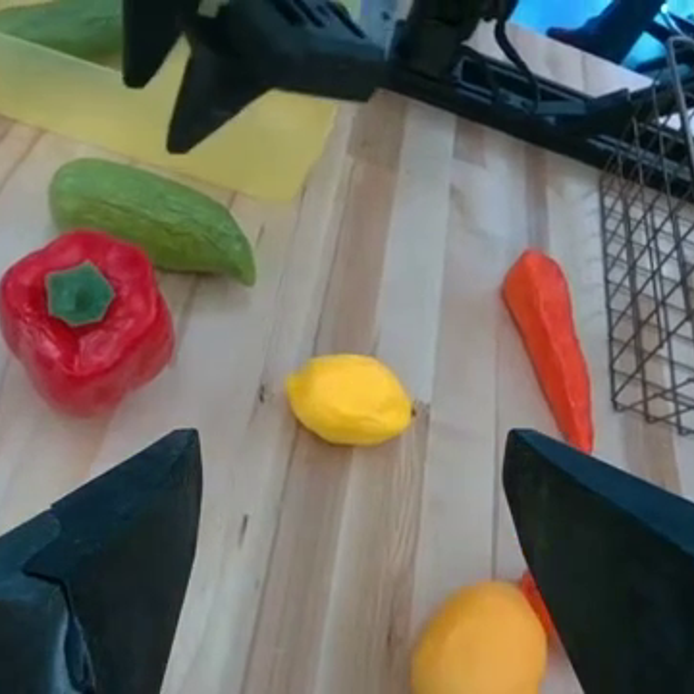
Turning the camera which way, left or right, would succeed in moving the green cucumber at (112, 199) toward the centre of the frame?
left

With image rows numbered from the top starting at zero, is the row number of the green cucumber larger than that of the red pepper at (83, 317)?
no

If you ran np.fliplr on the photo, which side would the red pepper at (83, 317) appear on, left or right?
right

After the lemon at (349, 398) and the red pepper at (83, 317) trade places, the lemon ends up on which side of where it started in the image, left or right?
left

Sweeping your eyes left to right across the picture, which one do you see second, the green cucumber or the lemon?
the lemon

